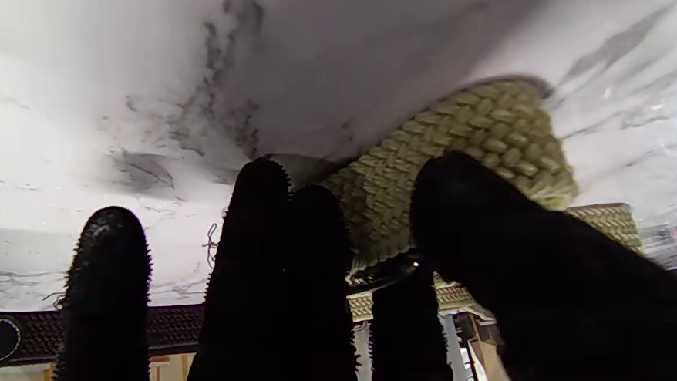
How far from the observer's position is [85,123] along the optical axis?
97 mm

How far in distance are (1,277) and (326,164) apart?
18.2cm

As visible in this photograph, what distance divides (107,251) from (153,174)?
36 mm

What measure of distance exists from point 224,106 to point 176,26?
2.8 cm

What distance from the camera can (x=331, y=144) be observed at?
12.3 centimetres

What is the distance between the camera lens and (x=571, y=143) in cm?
16.1

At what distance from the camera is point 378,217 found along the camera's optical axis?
0.123 m

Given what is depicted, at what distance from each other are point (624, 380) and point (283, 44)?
0.255 ft

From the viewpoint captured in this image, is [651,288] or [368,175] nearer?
[651,288]

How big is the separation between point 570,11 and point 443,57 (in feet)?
0.087

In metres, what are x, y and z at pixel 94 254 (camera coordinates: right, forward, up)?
(-0.058, 0.095, -0.015)

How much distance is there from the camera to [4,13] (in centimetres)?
6.5

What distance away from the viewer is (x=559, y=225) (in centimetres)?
7.3

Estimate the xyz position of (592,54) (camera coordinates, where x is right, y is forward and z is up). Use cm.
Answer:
(6.3, 11.0, 3.4)

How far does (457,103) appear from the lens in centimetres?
11.0

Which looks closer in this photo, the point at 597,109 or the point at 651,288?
the point at 651,288

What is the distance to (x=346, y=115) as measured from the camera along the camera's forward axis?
0.377ft

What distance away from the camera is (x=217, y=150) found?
0.394 feet

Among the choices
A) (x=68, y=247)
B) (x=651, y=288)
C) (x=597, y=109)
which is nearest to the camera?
(x=651, y=288)

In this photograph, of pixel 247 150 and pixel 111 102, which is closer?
pixel 111 102

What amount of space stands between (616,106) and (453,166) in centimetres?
8.4

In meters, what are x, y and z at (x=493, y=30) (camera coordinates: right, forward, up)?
(0.033, 0.094, 0.035)

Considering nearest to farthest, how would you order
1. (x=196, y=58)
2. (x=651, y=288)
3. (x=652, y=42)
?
1. (x=651, y=288)
2. (x=196, y=58)
3. (x=652, y=42)
